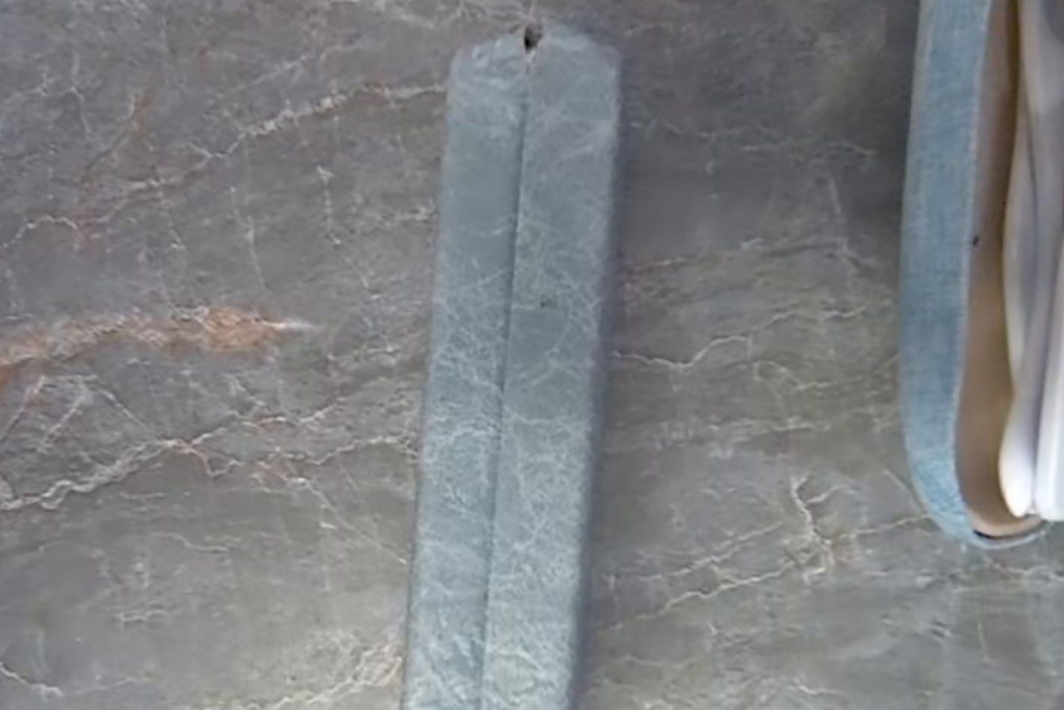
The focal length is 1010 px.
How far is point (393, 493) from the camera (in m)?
0.261
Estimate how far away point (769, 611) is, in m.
0.243
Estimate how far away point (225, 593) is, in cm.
27.2
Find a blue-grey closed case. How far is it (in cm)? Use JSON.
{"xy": [501, 482], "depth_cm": 18.9}
